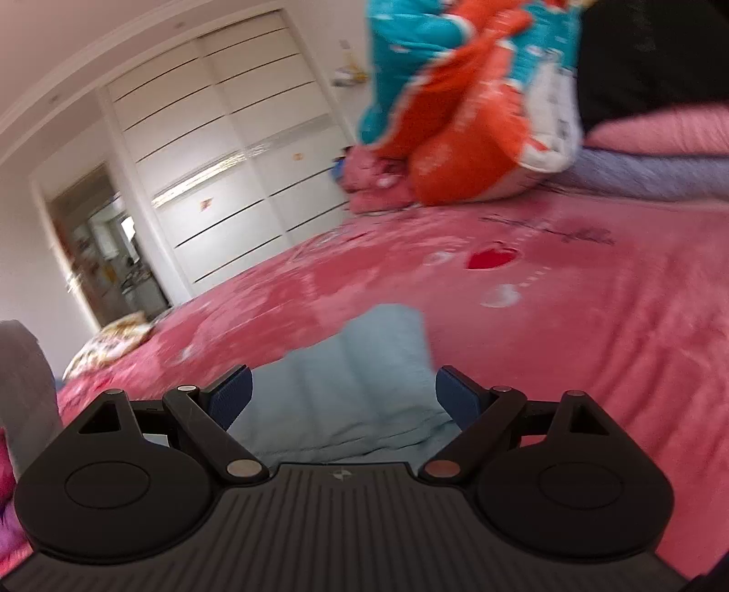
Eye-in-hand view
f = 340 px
Q: At what distance from the camera does the spot at (242, 70) appear?
A: Roughly 2.06 meters
Q: Estimate the distance between the camera and the spot at (278, 50).
A: Roughly 2.09 meters
Q: Please determine how far apart the spot at (96, 145) and the spot at (289, 197) are.
A: Roughly 1.87 meters
Q: Are the camera and the spot at (207, 448) separated by more than 0.13 meters? Write 1 for yes and 0 for no.
A: 0
Q: So how far away from us is the spot at (96, 145) in this picture?
A: Roughly 2.13 meters
Q: Could you check which is nearer to the camera, the spot at (541, 45) or the spot at (289, 197)?
A: The spot at (541, 45)
Q: Need depth of the spot at (128, 58) from the camera.
A: Roughly 1.69 meters
Q: How far is the spot at (207, 448) to the spot at (128, 58)?
A: Roughly 2.94 meters
